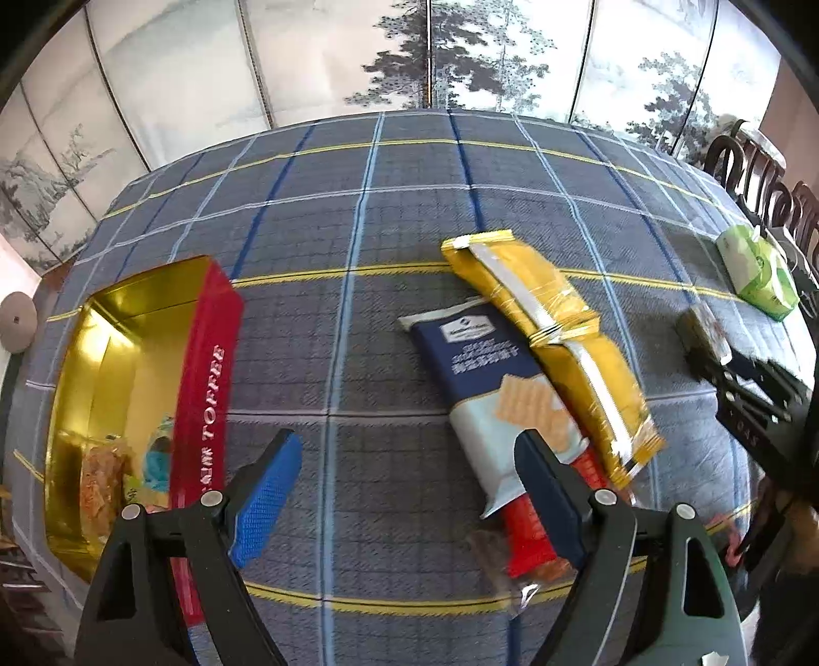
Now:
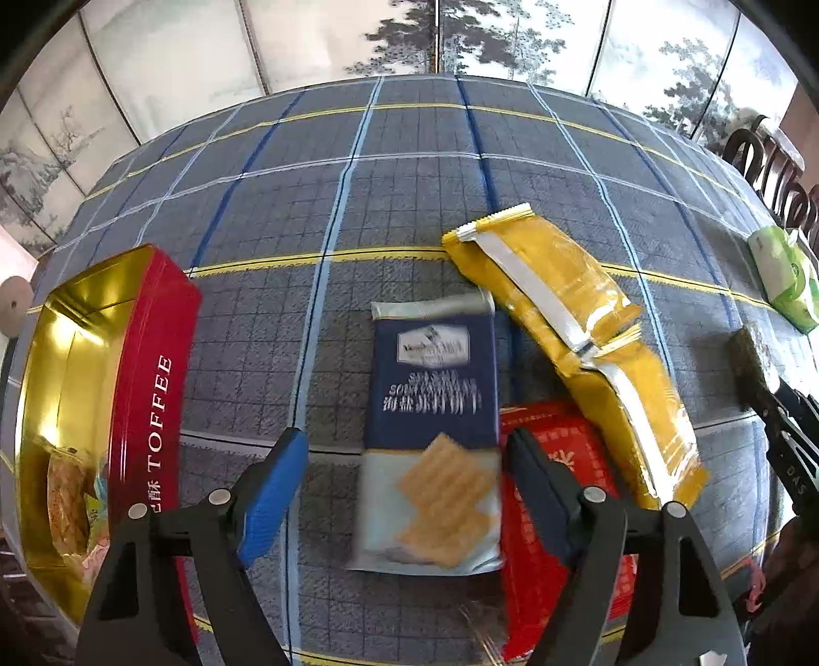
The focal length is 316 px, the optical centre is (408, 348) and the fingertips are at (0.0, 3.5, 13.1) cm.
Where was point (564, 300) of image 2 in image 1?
[536, 296]
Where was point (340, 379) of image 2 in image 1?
[367, 360]
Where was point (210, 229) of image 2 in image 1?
[244, 247]
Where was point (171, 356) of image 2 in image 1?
[223, 347]
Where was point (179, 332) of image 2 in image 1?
[229, 329]
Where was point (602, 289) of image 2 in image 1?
[566, 294]
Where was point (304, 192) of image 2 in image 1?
[326, 219]
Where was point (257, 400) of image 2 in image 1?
[300, 380]
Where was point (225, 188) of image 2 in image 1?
[254, 213]
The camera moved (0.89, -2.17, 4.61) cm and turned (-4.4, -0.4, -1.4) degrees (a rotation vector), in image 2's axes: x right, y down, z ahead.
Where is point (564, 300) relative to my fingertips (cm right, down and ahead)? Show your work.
Match in image 1: (536, 296)
Lens distortion: small
Without the rotation = (536, 296) rotated by (4.4, 0.4, 1.4) degrees = (542, 274)
Disparity in y = 274 - 300 = -26 px
Pixels from centre = 274 - 348 = -74 px
Depth = (focal length * move down - pixels from centre * move ahead) / disparity = (316 * (-2.17) - (-74) * 4.61) / (-26) = (-685.72 - (-341.14)) / (-26) = -344.58 / (-26) = 13.3 cm
Right of the camera ~ 7.3 cm
Down from the camera ~ -2.2 cm
From the fingertips = (right, down, depth) - fingertips = (7.3, -2.2, 13.3) - (0.0, 3.5, 13.1) = (7.3, -5.7, 0.2) cm
Between the fingers? no
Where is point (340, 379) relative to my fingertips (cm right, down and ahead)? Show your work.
Match in image 1: (367, 360)
Lens distortion: small
Without the rotation = (367, 360) rotated by (4.4, 0.4, 1.4) degrees = (369, 335)
Disparity in y = 335 - 379 = -44 px
Pixels from centre = 335 - 348 = -13 px
Depth = (focal length * move down - pixels from centre * move ahead) / disparity = (316 * (-2.17) - (-13) * 4.61) / (-44) = (-685.72 - (-59.93)) / (-44) = -625.79 / (-44) = 14.2 cm
Right of the camera = (x - centre x) * depth / focal length = (340 - 408) * 14.2 / 316 = -3.1 cm
Down from the camera = (y - centre y) * depth / focal length = (379 - 348) * 14.2 / 316 = 1.4 cm
From the fingertips = (right, down, depth) - fingertips = (-3.1, 1.4, 14.2) - (0.0, 3.5, 13.1) = (-3.1, -2.1, 1.1) cm
Between the fingers? no
